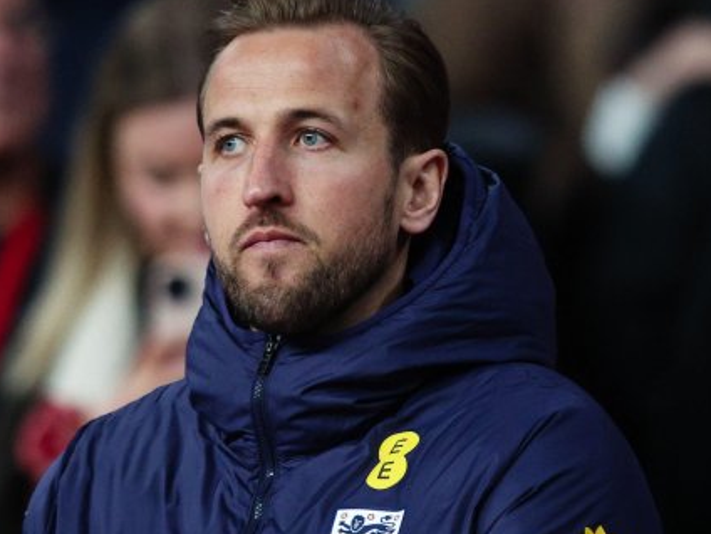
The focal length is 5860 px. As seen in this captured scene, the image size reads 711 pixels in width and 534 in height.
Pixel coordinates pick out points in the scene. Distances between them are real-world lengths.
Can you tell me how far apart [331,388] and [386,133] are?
0.60 meters

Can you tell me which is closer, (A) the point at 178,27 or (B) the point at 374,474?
(B) the point at 374,474

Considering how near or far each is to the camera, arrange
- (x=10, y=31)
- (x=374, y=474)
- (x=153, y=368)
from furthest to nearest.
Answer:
(x=10, y=31), (x=153, y=368), (x=374, y=474)

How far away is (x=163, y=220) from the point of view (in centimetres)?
1257

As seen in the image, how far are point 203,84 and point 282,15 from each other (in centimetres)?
23

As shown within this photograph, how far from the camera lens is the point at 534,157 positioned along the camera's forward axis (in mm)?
14761

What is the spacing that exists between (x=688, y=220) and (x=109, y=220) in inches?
69.5

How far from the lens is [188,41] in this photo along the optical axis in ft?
41.5

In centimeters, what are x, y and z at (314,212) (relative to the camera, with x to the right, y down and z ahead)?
(-6, -9, 915)

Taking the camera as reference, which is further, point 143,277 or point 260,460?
point 143,277

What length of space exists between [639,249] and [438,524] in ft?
17.9

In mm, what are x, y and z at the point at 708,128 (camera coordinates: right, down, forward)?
(851, -334, 14134)

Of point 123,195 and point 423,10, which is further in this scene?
point 423,10

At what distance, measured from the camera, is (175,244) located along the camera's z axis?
1253cm

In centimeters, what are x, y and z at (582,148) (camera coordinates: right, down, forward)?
(58, -30, 1488)

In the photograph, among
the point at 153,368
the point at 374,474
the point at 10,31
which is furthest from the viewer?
the point at 10,31

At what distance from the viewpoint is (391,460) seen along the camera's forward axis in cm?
879

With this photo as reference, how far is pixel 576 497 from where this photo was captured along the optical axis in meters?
8.68

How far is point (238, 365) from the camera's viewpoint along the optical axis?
29.8 ft

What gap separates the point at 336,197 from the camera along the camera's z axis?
9.16m

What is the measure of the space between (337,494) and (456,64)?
306 inches

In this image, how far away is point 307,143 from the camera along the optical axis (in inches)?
365

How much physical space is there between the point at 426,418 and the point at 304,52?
740 mm
